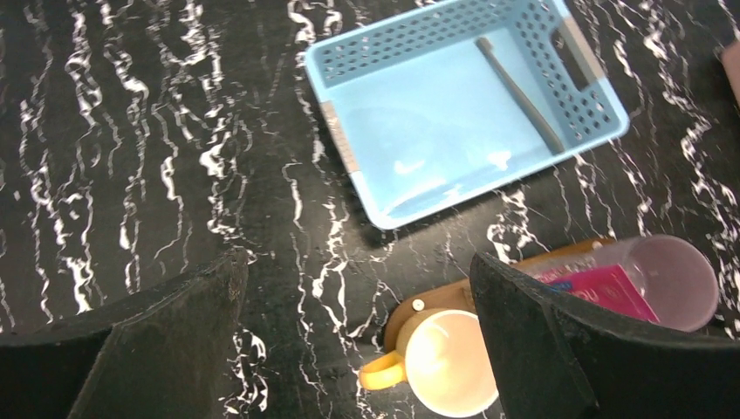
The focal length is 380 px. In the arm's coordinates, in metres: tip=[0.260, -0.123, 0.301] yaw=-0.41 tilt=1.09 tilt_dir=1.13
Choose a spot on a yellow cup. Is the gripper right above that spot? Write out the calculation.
Yellow cup: pixel (438, 360)
Where the gripper would land: (343, 282)
Gap right in the image: about 0.075 m
Gap up in the image: about -0.064 m
Image right, in the arm's axes = (cos(yaw), sin(yaw)) = (cos(-0.41), sin(-0.41)) = (0.917, -0.399)
Image up, in the arm's axes = (-sin(yaw), cos(yaw)) = (0.399, 0.917)
Move = gap right * image right + gap up * image up = 0.075 * (0.917, -0.399) + (-0.064) * (0.399, 0.917) = (0.043, -0.089) m
Goal = tip + move = (0.260, -0.123) + (0.043, -0.089) = (0.303, -0.212) m
Length of the move = sqrt(0.043^2 + (-0.089)^2) = 0.099 m
Lined up (within 0.02 m)? 0.099 >= 0.02, so no
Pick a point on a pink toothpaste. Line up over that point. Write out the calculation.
Pink toothpaste: pixel (599, 285)
Where the gripper would land: (343, 282)
Gap right in the image: about 0.192 m
Gap up in the image: about -0.007 m
Image right, in the arm's axes = (cos(yaw), sin(yaw)) = (cos(-0.41), sin(-0.41)) = (0.917, -0.399)
Image up, in the arm's axes = (-sin(yaw), cos(yaw)) = (0.399, 0.917)
Move = gap right * image right + gap up * image up = 0.192 * (0.917, -0.399) + (-0.007) * (0.399, 0.917) = (0.173, -0.083) m
Goal = tip + move = (0.260, -0.123) + (0.173, -0.083) = (0.433, -0.206) m
Length of the move = sqrt(0.173^2 + (-0.083)^2) = 0.192 m
Lined up already (within 0.02 m)? 0.192 >= 0.02, so no
